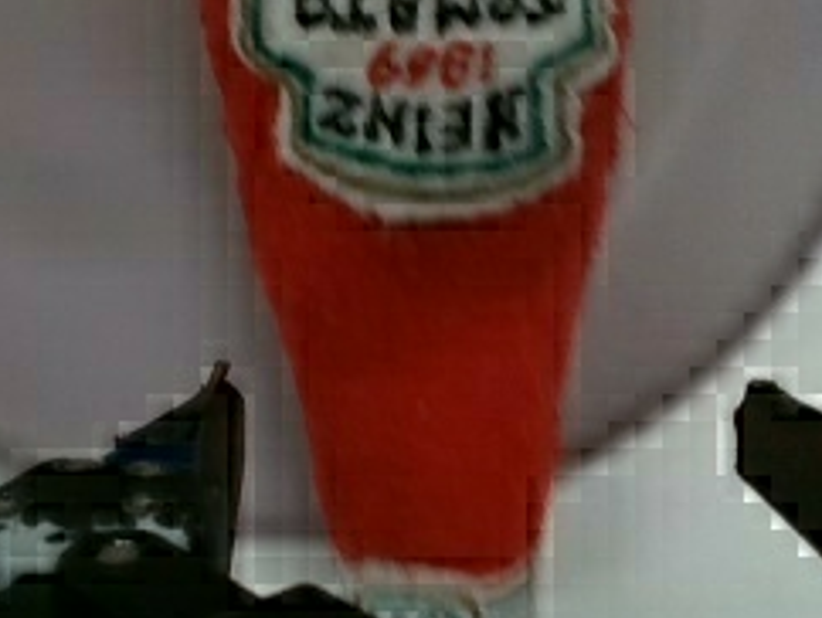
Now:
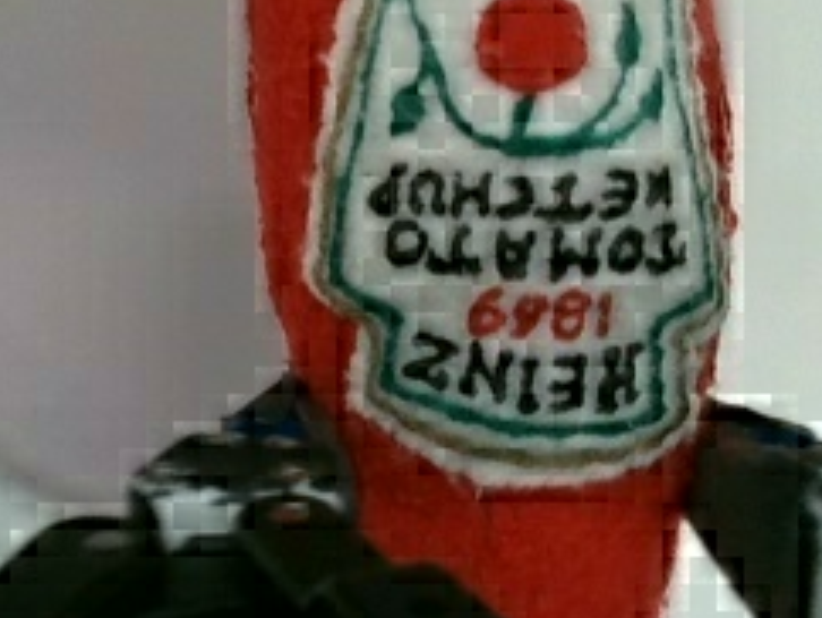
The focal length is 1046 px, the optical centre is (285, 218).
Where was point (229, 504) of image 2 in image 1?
on the gripper
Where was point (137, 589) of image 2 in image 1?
on the gripper
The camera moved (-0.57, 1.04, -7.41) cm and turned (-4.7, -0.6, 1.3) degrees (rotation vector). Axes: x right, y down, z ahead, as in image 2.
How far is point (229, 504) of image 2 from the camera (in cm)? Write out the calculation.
Same point in image 1: it moves with the camera, so can't triangulate
Depth by eye ≈ 11.1 cm
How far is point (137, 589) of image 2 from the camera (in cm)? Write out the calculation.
Same point in image 1: it moves with the camera, so can't triangulate
Depth by eye ≈ 9.8 cm
